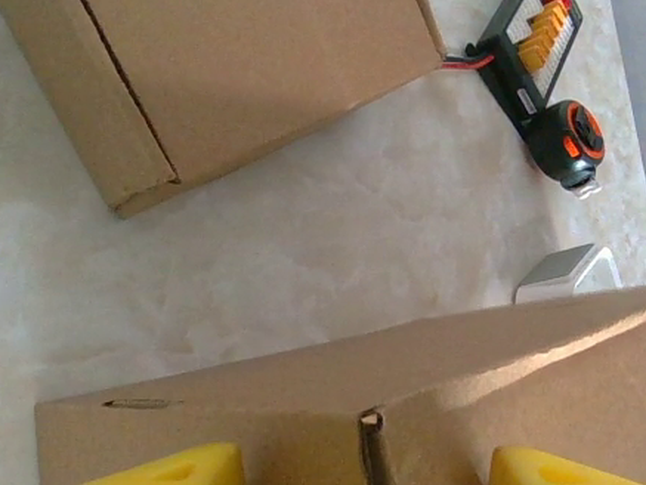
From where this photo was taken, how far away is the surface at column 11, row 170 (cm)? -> Looks like 19.5 cm.
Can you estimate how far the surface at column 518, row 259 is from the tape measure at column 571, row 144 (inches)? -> roughly 3.4 in
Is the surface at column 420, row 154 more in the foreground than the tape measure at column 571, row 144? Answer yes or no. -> yes
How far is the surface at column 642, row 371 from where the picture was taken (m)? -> Maybe 0.139 m.
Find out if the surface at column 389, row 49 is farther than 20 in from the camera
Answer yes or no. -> no
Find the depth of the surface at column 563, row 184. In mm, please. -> Around 414 mm.
